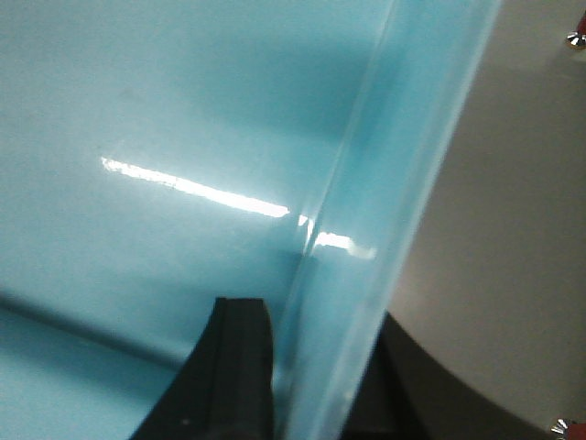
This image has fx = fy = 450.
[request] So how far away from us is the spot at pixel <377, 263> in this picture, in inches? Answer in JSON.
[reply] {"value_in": 4.3}
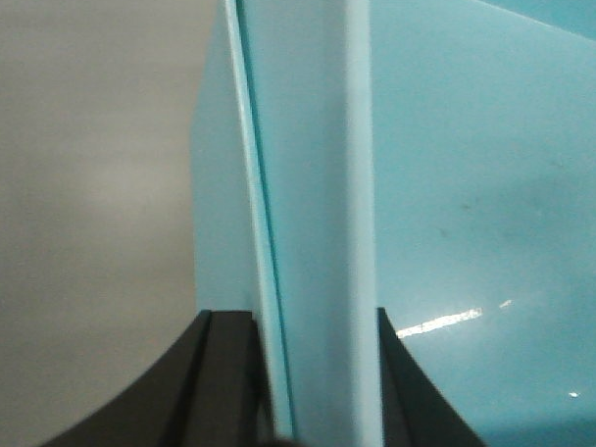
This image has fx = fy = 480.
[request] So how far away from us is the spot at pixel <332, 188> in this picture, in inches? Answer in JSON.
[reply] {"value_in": 3.4}
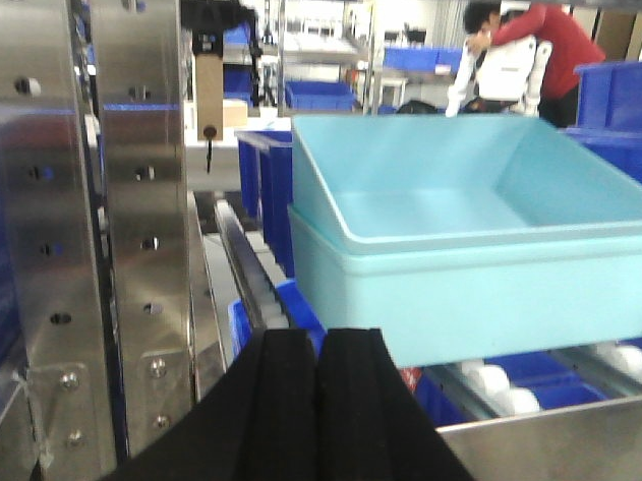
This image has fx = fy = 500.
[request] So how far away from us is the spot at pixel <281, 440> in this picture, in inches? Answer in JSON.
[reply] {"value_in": 3.3}
